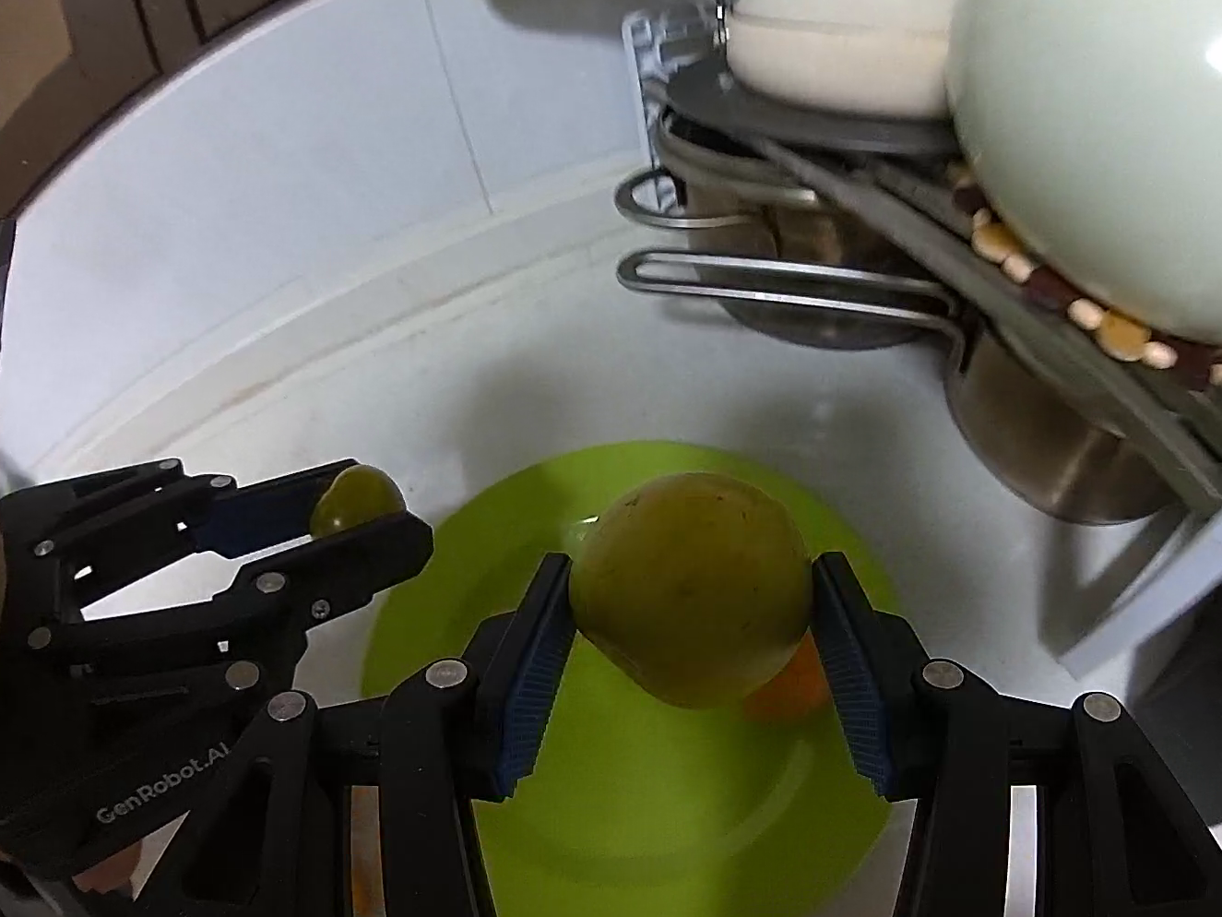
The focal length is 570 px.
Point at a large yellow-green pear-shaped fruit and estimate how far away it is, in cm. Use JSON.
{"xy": [693, 589], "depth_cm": 9.1}
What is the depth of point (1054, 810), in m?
0.052
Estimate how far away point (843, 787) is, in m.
0.157
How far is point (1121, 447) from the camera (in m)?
0.181
